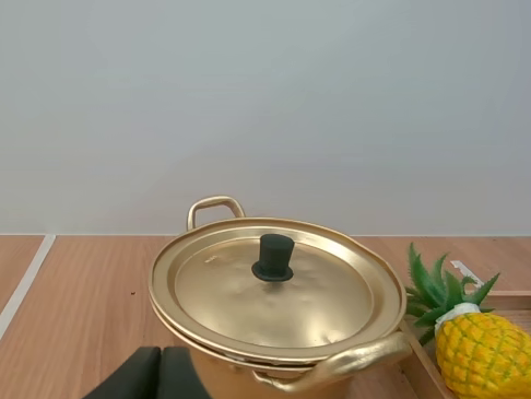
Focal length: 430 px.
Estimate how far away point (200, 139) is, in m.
0.441
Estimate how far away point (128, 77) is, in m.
0.405
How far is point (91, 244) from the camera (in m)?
0.474
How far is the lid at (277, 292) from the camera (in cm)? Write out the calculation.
Real span ≈ 16.2 cm
Edge pixels: (158, 255), (394, 329)
Apparent span = sqrt((394 - 158)^2 + (329 - 255)^2) = 247 px
Distance from the camera = focal length * real span / apparent span = 430 * 16.2 / 247 = 28.2 cm
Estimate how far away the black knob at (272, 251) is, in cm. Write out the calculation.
Real span ≈ 3.1 cm
Edge pixels: (271, 281), (273, 234)
Apparent span = sqrt((273 - 271)^2 + (281 - 234)^2) = 47 px
Distance from the camera = focal length * real span / apparent span = 430 * 3.1 / 47 = 28.4 cm
